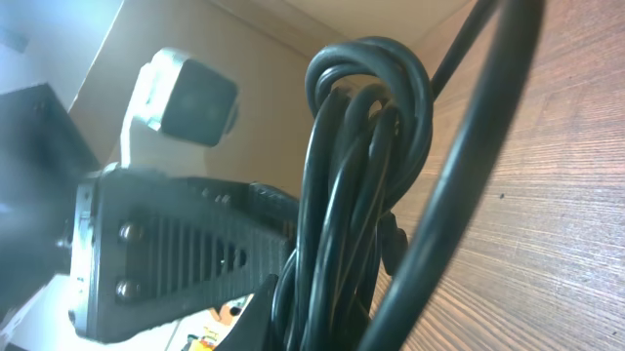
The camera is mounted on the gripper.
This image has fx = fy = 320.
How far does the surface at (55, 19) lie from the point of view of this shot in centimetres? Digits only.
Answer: 212.0
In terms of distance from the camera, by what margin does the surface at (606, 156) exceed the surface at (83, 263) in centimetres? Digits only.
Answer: 13.5
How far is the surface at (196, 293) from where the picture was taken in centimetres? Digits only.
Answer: 11.0
